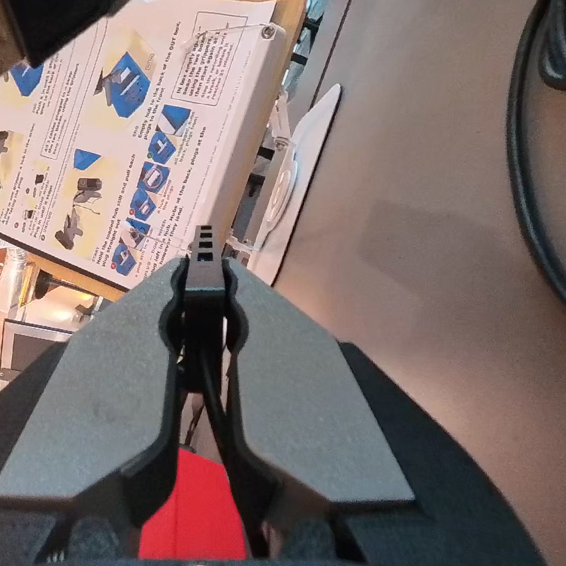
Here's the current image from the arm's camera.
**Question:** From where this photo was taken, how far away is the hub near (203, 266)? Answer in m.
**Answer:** 0.123m

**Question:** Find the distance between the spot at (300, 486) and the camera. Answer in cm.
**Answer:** 6.6cm

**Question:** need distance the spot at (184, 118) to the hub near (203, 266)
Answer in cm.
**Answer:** 32.1cm

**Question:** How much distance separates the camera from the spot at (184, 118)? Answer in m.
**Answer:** 0.396m

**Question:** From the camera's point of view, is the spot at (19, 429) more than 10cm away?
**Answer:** no

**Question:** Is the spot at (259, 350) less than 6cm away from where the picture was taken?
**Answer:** no

